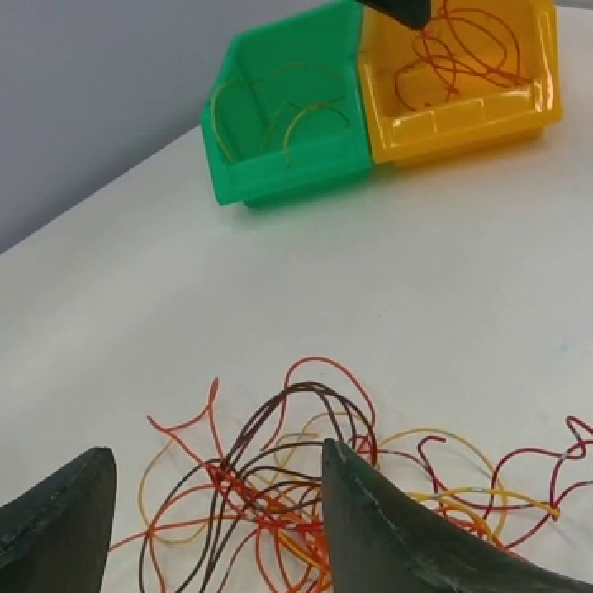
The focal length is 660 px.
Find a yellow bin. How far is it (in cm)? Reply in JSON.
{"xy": [469, 81], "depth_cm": 52.1}
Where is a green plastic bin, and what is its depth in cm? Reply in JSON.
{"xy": [263, 101], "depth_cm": 58.8}
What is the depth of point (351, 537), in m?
0.107
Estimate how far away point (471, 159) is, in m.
0.455
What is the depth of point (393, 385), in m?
0.349
